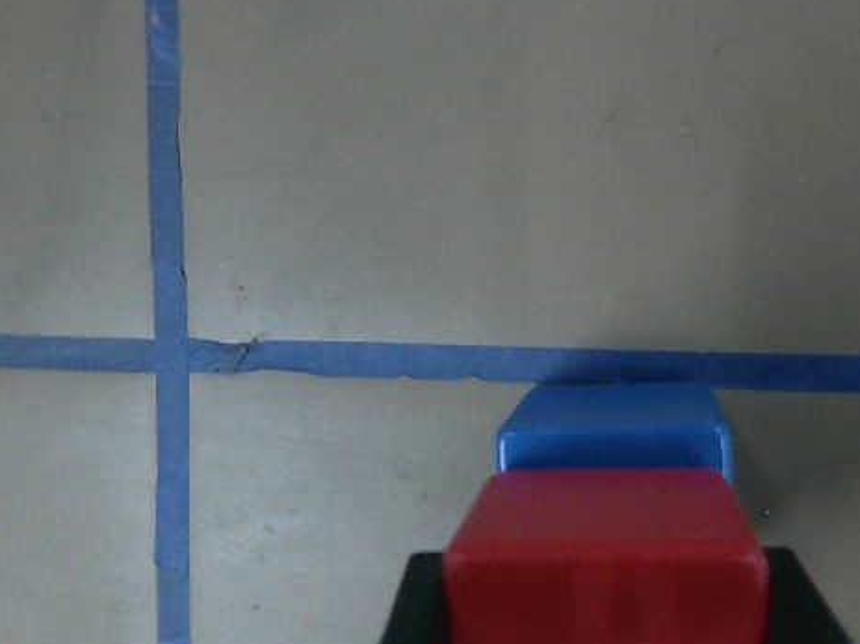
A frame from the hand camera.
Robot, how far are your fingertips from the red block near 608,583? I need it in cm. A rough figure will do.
Around 2cm, I'd say.
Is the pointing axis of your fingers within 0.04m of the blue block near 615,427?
Yep
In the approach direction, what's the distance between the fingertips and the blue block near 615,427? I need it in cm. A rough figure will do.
3cm along the approach axis.
